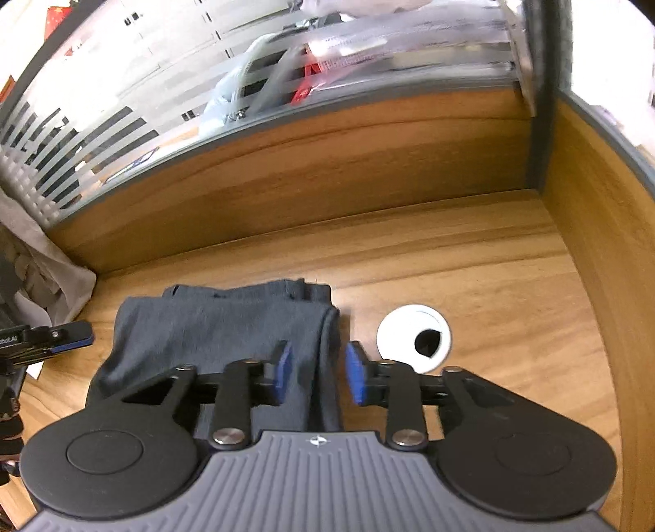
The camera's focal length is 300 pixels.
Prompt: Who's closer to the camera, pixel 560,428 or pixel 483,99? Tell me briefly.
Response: In the depth comparison of pixel 560,428 and pixel 483,99, the closer one is pixel 560,428.

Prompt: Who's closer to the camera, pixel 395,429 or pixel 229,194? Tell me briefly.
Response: In the depth comparison of pixel 395,429 and pixel 229,194, the closer one is pixel 395,429.

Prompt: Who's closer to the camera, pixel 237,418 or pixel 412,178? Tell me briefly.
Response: In the depth comparison of pixel 237,418 and pixel 412,178, the closer one is pixel 237,418.

